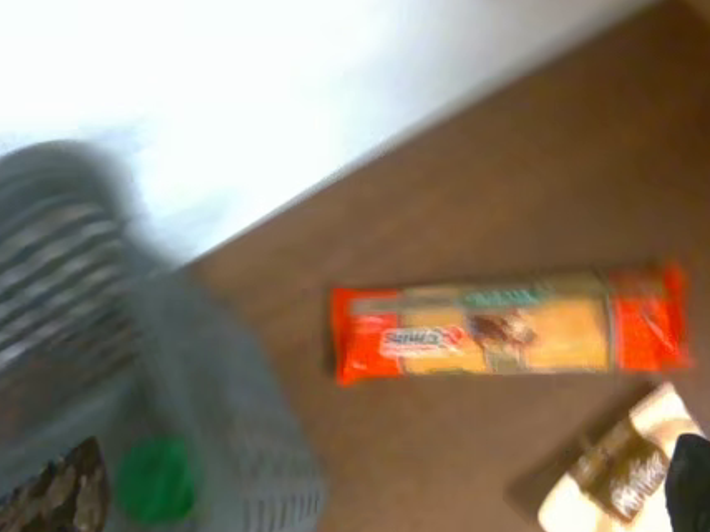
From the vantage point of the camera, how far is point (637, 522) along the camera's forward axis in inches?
15.29

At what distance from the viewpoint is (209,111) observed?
1.502 feet

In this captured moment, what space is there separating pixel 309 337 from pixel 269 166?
0.578ft

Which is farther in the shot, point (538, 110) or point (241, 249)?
point (241, 249)

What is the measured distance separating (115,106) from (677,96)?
524 mm

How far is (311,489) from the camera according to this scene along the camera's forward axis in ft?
1.464

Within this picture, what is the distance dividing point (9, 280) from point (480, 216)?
408mm

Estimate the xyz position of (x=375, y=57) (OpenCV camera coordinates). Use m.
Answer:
(0.019, -0.188, 0.483)

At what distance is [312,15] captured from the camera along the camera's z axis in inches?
16.50

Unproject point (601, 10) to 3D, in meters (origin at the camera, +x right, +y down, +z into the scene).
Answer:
(0.267, -0.276, 0.562)

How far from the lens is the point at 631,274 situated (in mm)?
468

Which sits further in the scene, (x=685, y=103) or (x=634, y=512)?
(x=685, y=103)

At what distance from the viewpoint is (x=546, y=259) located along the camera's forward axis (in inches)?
19.99

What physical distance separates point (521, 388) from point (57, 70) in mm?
437

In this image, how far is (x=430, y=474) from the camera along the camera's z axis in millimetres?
473

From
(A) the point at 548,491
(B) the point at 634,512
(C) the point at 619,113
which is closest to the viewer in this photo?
(B) the point at 634,512

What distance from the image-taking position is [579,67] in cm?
56.9
